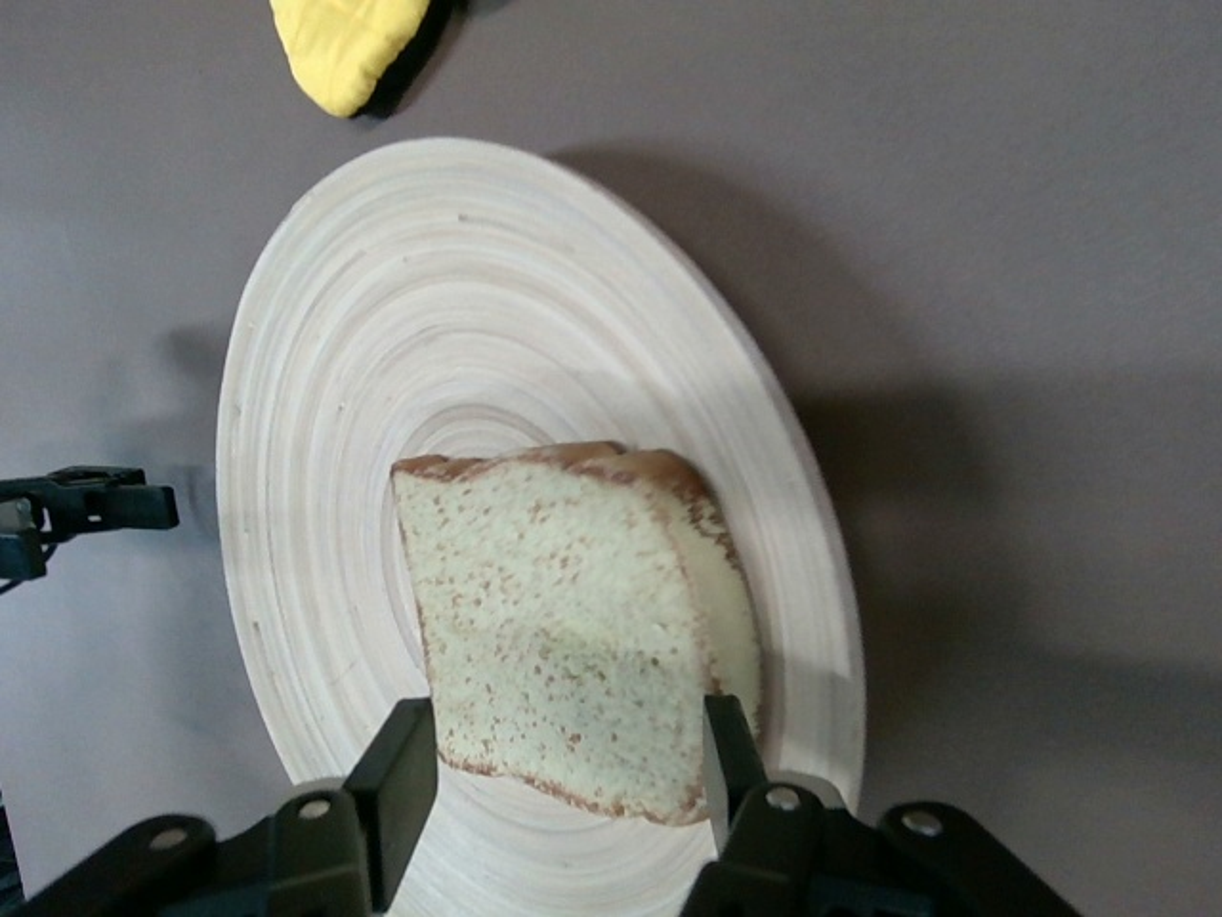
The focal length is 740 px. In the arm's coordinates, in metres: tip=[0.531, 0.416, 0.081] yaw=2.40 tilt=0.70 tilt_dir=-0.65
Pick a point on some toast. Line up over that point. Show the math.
Toast: at (575, 633)
Where the gripper would land: (658, 674)
Gap right in the picture ≈ -0.028 m
Gap up in the picture ≈ 0.004 m
Picture right, in the arm's axes = (cos(yaw), sin(yaw)) = (cos(2.40), sin(2.40)) = (-0.737, 0.675)
Picture up, in the arm's axes = (-sin(yaw), cos(yaw)) = (-0.675, -0.737)
Move = gap right * picture right + gap up * picture up = -0.028 * (-0.737, 0.675) + 0.004 * (-0.675, -0.737) = (0.018, -0.022) m
New position = tip + move = (0.531, 0.416) + (0.018, -0.022) = (0.549, 0.394) m
Length of the move = sqrt(0.018^2 + (-0.022)^2) = 0.028 m
Lined up already (within 0.02 m)? 0.028 >= 0.02, so no
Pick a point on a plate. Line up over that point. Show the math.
Plate: at (384, 325)
Where the gripper would land: (658, 674)
Gap right in the picture ≈ -0.133 m
Gap up in the picture ≈ 0.090 m
Picture right, in the arm's axes = (cos(yaw), sin(yaw)) = (cos(2.40), sin(2.40)) = (-0.737, 0.675)
Picture up, in the arm's axes = (-sin(yaw), cos(yaw)) = (-0.675, -0.737)
Move = gap right * picture right + gap up * picture up = -0.133 * (-0.737, 0.675) + 0.090 * (-0.675, -0.737) = (0.037, -0.156) m
New position = tip + move = (0.531, 0.416) + (0.037, -0.156) = (0.568, 0.260) m
Length of the move = sqrt(0.037^2 + (-0.156)^2) = 0.160 m
Lined up already (within 0.02 m)? 0.160 >= 0.02, so no
